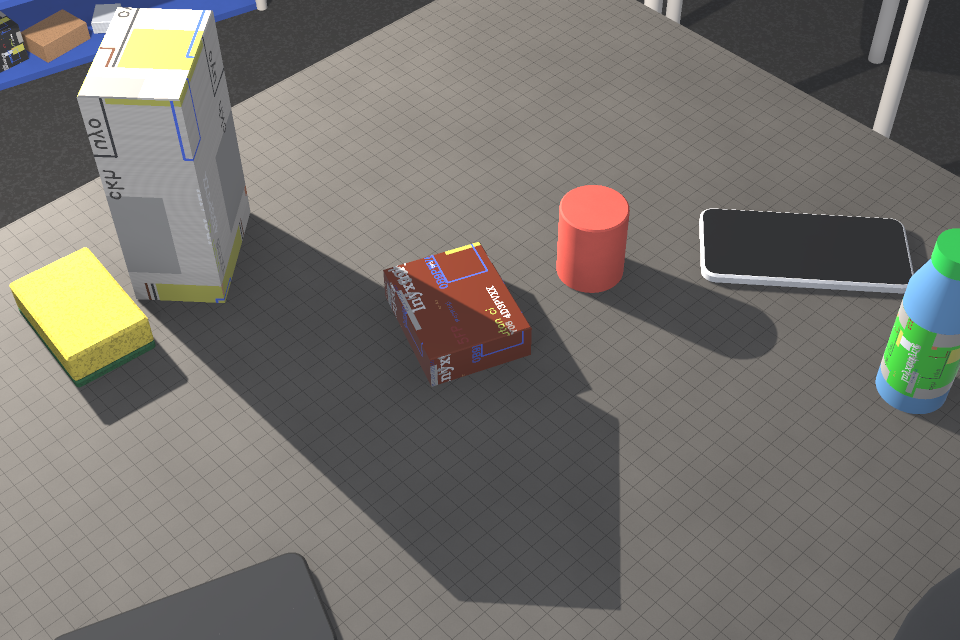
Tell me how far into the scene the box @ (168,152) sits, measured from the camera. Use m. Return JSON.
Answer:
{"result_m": 0.776}
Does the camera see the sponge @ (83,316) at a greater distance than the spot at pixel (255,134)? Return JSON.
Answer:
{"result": false}
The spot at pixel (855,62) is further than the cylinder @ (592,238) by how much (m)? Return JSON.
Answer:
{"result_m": 1.520}
